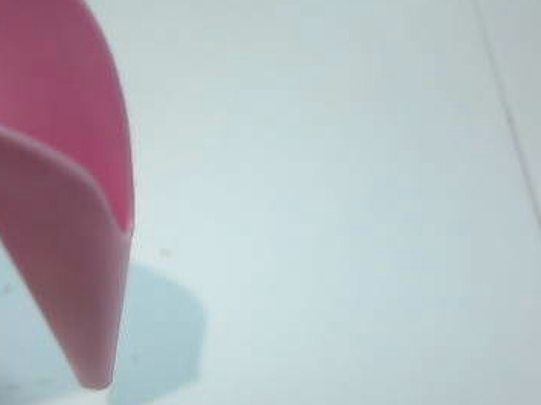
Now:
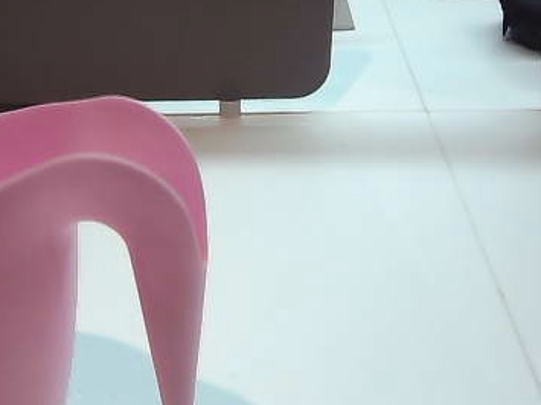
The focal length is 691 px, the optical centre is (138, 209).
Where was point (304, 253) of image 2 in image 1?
[257, 55]
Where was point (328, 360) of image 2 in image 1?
[288, 220]
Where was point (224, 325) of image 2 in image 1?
[154, 170]
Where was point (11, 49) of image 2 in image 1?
out of view
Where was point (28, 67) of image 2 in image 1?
out of view
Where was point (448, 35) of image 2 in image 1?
out of view
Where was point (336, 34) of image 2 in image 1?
out of view
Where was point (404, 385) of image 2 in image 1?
[384, 255]
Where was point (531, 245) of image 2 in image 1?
out of view
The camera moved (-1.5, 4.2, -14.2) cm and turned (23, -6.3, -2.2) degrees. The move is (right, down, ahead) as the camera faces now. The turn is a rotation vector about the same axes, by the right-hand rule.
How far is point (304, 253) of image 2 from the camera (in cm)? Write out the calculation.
Same point in image 1: (257, 55)
Lens distortion: small
Without the rotation = (257, 55) rotated by (-23, 6.3, 2.2) degrees = (338, 342)
Disparity in y = 342 - 253 = 89 px
Pixels from centre = 342 - 209 = 133 px
Depth = (focal length × move down - pixels from centre × move ahead) / disparity = (691 × 4.2 - 133 × (-14.2)) / 89 = (2902.2 - (-1888.6)) / 89 = 4790.8 / 89 = 53.8 cm
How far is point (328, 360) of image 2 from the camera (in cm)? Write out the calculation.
Same point in image 1: (288, 220)
Lens distortion: small
Without the rotation = (288, 220) rotated by (-23, 6.3, 2.2) degrees = (383, 530)
Disparity in y = 530 - 360 = 170 px
Pixels from centre = 530 - 209 = 321 px
Depth = (focal length × move down - pixels from centre × move ahead) / disparity = (691 × 4.2 - 321 × (-14.2)) / 170 = (2902.2 - (-4558.2)) / 170 = 7460.4 / 170 = 43.9 cm
